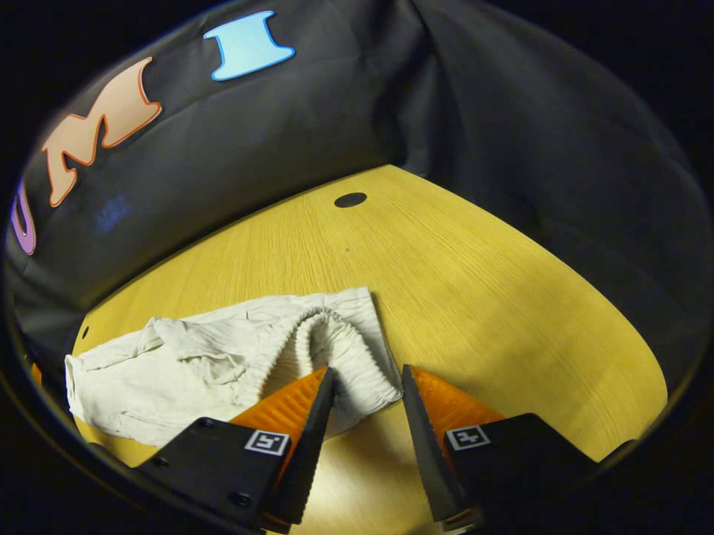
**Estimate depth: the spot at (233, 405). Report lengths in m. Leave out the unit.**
0.132

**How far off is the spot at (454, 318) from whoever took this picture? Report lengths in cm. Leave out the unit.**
17.7

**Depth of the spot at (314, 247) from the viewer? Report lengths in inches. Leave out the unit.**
12.1

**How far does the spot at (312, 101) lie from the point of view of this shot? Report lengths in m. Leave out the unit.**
0.354

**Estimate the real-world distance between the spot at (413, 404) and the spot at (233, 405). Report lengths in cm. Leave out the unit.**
13.0

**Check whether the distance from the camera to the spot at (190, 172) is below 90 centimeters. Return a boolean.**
true

